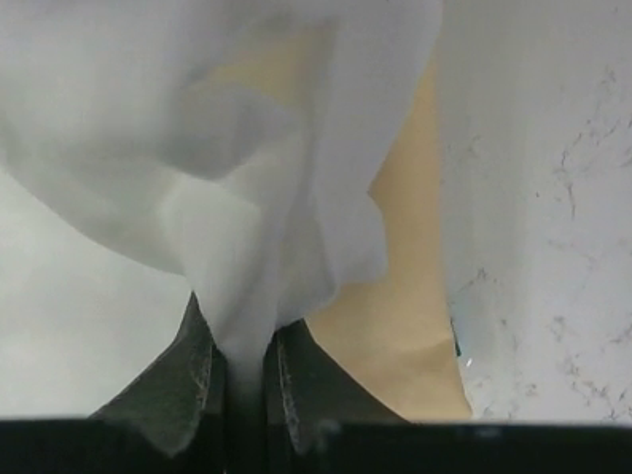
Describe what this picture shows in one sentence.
A dark two-fingered gripper pinches a bunched-up, thin white sheet of fabric-like material above a flat tan item on a white, dark-veined surface.
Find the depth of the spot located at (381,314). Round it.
10 inches
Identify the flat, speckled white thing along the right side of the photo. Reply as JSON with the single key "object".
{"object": "marbled surface, possibly a countertop"}
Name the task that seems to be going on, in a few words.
Picking up or moving white cloth-like material
